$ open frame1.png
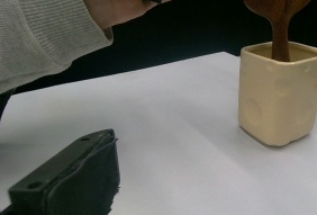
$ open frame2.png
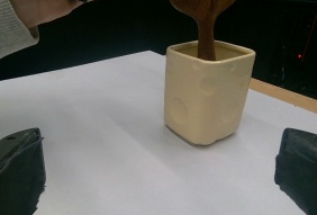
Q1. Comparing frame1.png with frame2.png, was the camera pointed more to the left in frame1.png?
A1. yes

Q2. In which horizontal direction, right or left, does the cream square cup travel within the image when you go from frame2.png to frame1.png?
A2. right

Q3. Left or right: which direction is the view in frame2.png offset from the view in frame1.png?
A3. right

